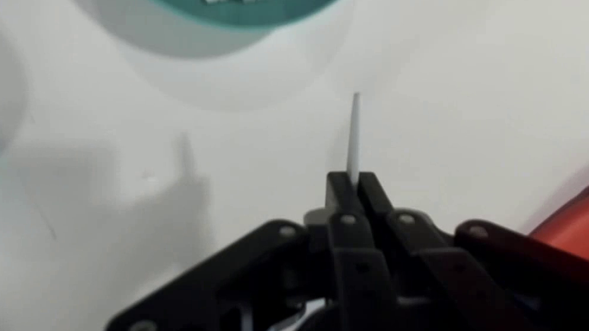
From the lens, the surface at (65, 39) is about 25 cm away.
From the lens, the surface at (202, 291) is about 10 cm away.
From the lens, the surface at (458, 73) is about 35 cm away.
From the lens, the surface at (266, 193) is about 32 cm away.
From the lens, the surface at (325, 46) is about 31 cm away.
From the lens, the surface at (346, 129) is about 33 cm away.
